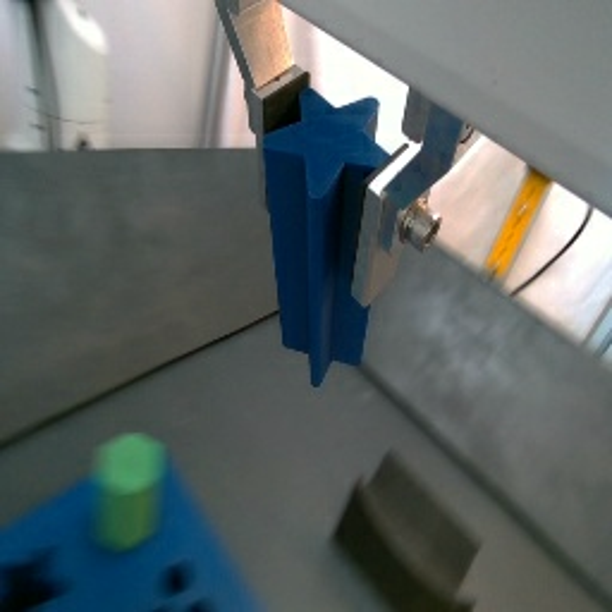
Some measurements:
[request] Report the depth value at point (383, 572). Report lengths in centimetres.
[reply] 35.1
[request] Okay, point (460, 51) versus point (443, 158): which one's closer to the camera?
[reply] point (460, 51)
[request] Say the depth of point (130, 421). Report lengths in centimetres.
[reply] 40.8
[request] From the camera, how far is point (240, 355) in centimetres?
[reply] 53.6
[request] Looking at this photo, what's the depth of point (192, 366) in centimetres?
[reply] 49.1
